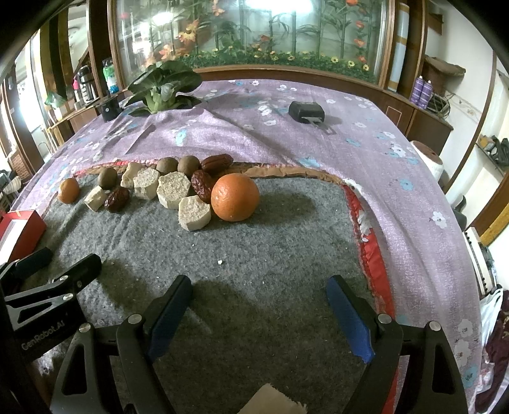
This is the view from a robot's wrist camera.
> Is the large orange at 235,194 over 0.015 m wide?
Yes
> So if the similar pale chunk at 174,184 were to go to where the large orange at 235,194 is, what's that move in the camera's left/right, up/down and forward/back? [metres] No need to be exact.
0.06 m right, 0.01 m down, 0.02 m back
> Along the camera's axes, how far is it from the purple flowered cloth at 242,118 to the similar pale chunk at 174,184 in each of left/right, up/down and forward/back? [metres] No need to be exact.
0.05 m left, 0.14 m down, 0.13 m back
